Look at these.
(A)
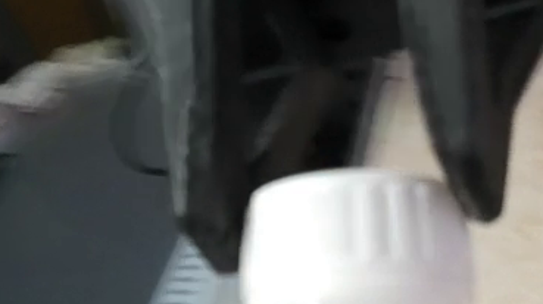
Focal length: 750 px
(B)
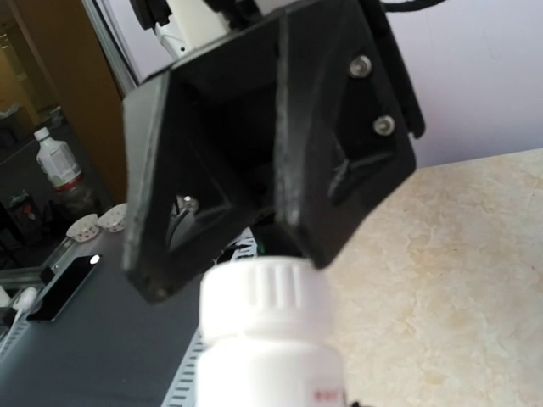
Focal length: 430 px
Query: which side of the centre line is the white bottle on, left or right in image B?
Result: left
